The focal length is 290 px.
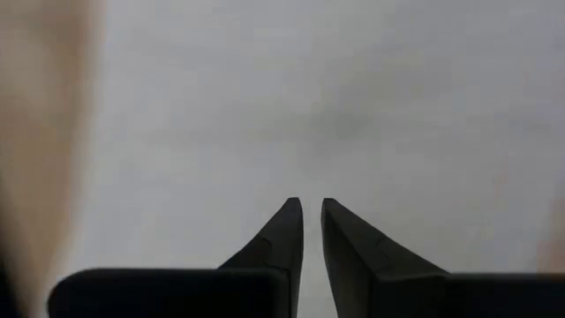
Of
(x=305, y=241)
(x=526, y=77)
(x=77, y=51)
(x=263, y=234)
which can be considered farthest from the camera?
(x=77, y=51)

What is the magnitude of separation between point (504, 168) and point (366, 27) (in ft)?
0.285

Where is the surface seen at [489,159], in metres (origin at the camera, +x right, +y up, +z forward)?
(0.087, 0.001, 0.122)

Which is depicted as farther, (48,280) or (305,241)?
(48,280)

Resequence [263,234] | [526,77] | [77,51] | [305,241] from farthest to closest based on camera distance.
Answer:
[77,51]
[305,241]
[526,77]
[263,234]

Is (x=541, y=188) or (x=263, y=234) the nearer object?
(x=263, y=234)

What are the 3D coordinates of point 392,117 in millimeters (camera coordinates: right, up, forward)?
(50, 21, 135)

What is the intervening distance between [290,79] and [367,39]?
0.141ft

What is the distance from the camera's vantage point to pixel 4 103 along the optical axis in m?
0.263

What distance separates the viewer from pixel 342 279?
0.266 feet

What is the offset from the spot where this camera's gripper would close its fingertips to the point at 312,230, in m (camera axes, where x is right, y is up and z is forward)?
(0.005, -0.019, 0.048)

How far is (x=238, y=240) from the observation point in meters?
0.178

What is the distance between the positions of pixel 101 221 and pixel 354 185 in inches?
8.01

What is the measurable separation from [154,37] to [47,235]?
0.215 meters

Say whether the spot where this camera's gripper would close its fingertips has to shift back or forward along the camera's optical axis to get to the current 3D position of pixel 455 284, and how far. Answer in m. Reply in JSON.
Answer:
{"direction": "back", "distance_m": 0.073}

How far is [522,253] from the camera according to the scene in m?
0.121

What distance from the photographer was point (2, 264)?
11.46 inches

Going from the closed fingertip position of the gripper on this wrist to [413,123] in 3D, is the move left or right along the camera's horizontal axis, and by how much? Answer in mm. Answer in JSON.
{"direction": "right", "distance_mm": 49}

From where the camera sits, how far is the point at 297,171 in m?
0.157

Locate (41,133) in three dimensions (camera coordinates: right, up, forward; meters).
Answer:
(-0.213, 0.024, 0.247)

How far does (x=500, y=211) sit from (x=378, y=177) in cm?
5.2

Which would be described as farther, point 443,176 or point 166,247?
point 166,247

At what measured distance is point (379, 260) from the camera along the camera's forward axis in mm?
62

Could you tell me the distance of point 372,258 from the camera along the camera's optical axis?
6.3 cm

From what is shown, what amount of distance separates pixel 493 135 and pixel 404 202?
0.047 meters

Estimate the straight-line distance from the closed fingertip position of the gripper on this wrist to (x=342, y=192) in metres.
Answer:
0.044

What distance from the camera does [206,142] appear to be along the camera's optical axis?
0.179 metres
